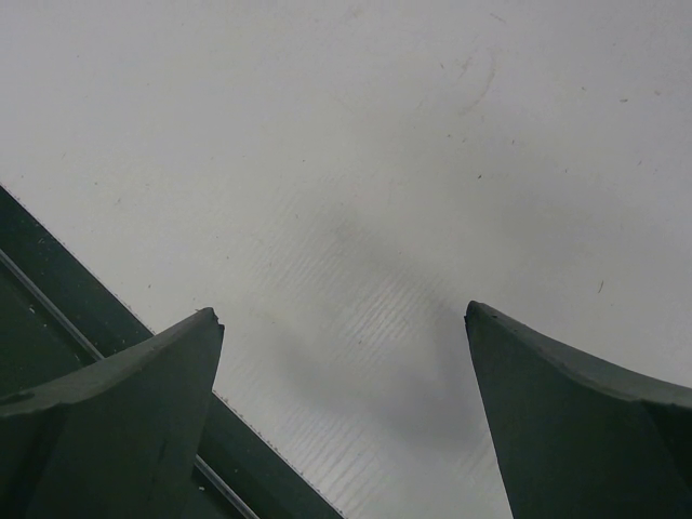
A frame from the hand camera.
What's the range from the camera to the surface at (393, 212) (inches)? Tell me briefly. Relative to the camera, the surface at (393, 212) sits at a depth of 9.0in.
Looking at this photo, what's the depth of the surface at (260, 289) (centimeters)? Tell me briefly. In camera coordinates, the surface at (260, 289) has a depth of 23.3cm.
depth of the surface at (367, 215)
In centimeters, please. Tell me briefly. The distance from the camera to the surface at (367, 215) is 23.2cm.
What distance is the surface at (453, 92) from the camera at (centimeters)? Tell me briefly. The depth of the surface at (453, 92) is 23.8cm.
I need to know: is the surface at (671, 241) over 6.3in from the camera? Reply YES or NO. YES
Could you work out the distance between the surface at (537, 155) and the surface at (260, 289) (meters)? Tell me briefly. From the surface at (537, 155) to the surface at (260, 289) it is 0.166m.
